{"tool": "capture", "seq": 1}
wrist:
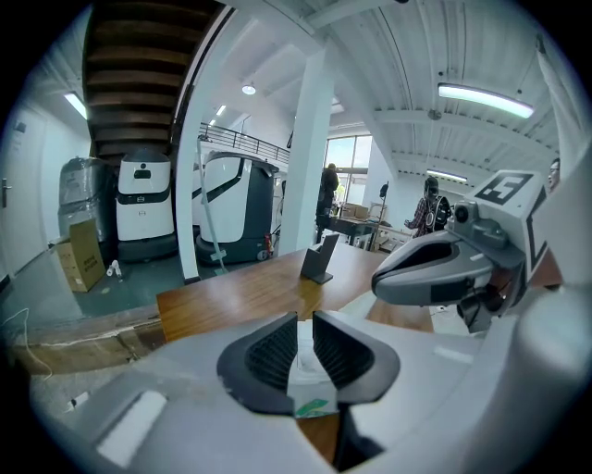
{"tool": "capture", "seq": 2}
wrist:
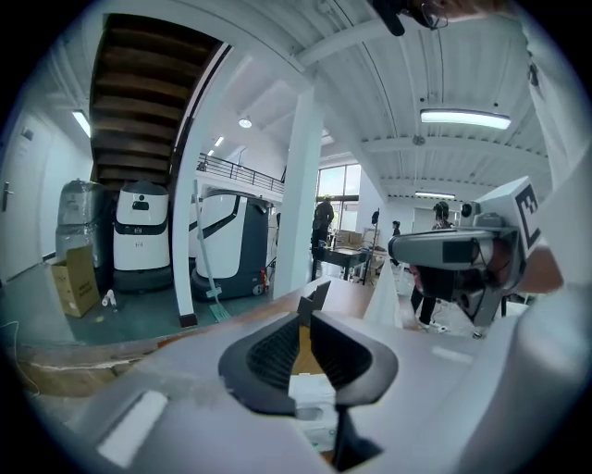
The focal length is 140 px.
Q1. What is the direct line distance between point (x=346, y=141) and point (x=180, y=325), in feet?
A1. 9.7 feet

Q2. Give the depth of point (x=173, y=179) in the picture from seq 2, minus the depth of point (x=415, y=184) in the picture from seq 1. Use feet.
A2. -7.0 feet

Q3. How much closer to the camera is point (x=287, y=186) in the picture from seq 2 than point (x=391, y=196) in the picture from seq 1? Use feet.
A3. 10.4 feet

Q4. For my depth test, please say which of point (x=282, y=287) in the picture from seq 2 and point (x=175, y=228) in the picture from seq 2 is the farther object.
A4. point (x=282, y=287) in the picture from seq 2

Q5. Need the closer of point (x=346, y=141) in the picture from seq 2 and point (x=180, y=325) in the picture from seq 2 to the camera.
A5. point (x=180, y=325) in the picture from seq 2

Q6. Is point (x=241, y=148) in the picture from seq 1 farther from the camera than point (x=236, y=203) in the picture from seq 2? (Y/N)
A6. Y

